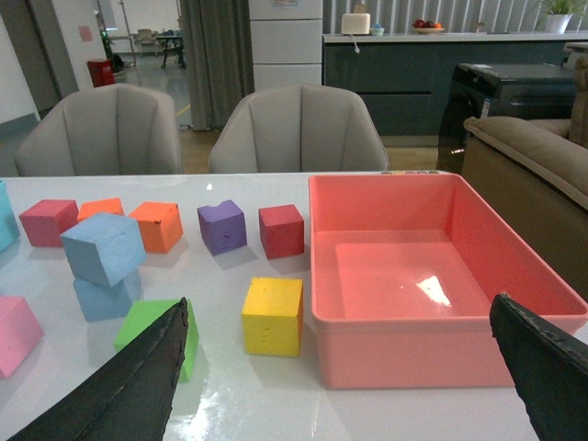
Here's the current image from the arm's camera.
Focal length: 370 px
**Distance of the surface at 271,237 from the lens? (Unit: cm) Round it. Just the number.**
55

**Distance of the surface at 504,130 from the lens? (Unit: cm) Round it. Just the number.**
147

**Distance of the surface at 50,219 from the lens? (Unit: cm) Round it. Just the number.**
58

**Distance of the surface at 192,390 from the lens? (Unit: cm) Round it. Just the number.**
37

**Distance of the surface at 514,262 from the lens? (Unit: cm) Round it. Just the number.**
42

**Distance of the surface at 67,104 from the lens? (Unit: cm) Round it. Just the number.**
108

